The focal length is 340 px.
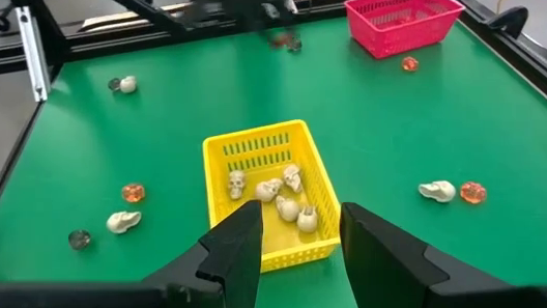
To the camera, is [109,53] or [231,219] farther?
[109,53]

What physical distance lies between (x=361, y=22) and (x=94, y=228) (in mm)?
481

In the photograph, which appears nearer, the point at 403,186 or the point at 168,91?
the point at 403,186

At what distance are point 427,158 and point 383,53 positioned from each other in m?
0.213

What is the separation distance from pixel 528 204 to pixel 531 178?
1.56 inches

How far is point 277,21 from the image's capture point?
64.0 cm

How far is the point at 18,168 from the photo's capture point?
1.482 feet

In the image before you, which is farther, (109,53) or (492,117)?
(109,53)

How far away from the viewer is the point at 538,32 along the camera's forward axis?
219.0cm

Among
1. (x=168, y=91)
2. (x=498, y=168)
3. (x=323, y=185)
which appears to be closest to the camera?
(x=323, y=185)

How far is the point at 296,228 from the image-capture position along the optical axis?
0.344 metres

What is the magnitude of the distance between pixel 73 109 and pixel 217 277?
22.56 inches

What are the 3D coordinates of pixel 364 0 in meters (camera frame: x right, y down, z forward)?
(0.156, -0.264, 0.581)

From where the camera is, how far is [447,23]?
531 mm

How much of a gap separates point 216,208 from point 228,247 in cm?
24.1

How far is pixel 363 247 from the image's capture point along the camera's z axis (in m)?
0.083

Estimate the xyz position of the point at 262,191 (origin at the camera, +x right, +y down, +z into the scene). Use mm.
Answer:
(-12, 40, 360)

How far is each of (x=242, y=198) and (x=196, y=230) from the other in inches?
2.40

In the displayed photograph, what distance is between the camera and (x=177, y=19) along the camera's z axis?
0.648 m

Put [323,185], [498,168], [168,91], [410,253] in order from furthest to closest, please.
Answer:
[168,91] > [498,168] > [323,185] > [410,253]

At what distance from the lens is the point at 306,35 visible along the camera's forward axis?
0.628 meters

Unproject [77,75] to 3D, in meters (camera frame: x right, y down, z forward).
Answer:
(-0.357, -0.143, 0.605)

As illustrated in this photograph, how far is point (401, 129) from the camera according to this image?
0.441 m
